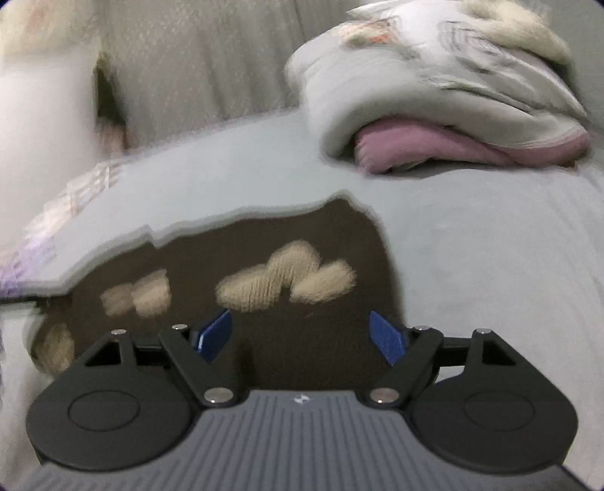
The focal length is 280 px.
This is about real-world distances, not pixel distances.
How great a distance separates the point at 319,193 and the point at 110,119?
8.505ft

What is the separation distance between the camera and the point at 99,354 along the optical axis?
0.222 ft

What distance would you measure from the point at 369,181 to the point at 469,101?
217mm

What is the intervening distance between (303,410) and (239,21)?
2.60 metres

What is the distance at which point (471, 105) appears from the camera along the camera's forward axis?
344 millimetres

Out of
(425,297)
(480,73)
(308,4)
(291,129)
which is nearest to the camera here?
(425,297)

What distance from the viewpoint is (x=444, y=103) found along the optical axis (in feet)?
1.16

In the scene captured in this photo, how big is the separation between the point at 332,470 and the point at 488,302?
225 mm

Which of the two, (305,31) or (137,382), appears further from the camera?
(305,31)

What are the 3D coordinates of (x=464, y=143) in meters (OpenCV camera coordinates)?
(0.258, -0.168, 0.383)

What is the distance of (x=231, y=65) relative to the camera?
1.98 m

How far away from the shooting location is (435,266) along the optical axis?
25.4 centimetres

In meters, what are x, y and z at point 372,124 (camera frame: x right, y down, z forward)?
(0.113, -0.204, 0.432)

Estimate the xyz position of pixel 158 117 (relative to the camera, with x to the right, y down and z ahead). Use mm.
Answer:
(-1375, -1230, 2227)

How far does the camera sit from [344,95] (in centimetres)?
43.4

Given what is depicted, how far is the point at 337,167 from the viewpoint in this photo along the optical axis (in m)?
0.51

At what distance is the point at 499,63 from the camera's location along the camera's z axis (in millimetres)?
321

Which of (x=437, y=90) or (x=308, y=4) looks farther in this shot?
(x=308, y=4)

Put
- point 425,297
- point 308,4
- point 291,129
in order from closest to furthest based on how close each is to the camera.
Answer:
point 425,297, point 291,129, point 308,4

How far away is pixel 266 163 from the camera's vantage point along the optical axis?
0.63 meters

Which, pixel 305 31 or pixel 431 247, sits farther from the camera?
pixel 305 31

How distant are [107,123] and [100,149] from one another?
0.926 feet

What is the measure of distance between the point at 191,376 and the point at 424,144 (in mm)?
435
